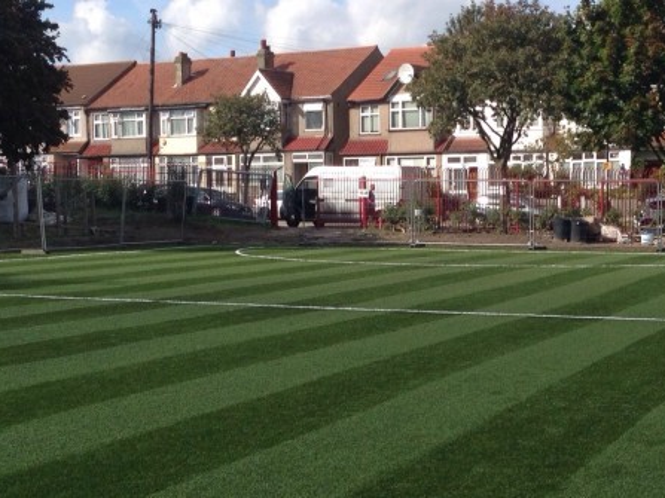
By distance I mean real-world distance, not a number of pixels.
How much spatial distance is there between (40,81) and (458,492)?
3073 centimetres

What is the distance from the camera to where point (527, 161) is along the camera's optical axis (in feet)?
187

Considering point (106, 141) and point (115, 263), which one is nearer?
point (115, 263)

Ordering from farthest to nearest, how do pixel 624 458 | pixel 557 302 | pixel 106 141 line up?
1. pixel 106 141
2. pixel 557 302
3. pixel 624 458

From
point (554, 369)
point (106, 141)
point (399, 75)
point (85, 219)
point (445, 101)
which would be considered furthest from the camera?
point (106, 141)

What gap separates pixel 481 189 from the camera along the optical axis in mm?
36098

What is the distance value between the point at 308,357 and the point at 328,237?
78.1 feet

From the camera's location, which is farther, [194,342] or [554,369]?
[194,342]

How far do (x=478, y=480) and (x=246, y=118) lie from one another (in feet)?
180

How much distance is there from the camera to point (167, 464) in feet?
23.4

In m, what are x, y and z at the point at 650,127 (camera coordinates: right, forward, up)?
(9.30, 30.16, 3.57)

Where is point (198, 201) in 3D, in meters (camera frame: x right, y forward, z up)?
(-4.92, 38.80, 1.75)

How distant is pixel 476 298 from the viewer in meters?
16.7

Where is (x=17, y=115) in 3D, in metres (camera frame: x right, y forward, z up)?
(-9.88, 33.35, 4.20)

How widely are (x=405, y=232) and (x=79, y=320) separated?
22341 millimetres

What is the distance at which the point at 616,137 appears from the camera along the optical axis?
3098 centimetres

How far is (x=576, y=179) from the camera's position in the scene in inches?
1365

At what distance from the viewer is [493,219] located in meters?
35.2

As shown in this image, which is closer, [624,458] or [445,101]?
[624,458]

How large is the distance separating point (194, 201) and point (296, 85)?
28.7 m

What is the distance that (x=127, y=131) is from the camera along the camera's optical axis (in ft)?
233

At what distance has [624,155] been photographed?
178ft

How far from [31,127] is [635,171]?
27029 millimetres
